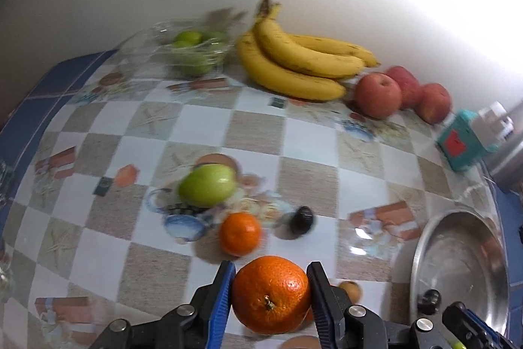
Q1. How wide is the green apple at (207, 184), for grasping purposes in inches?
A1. 2.2 inches

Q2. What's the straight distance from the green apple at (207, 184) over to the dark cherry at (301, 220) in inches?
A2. 3.5 inches

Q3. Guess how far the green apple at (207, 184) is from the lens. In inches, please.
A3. 7.7 inches

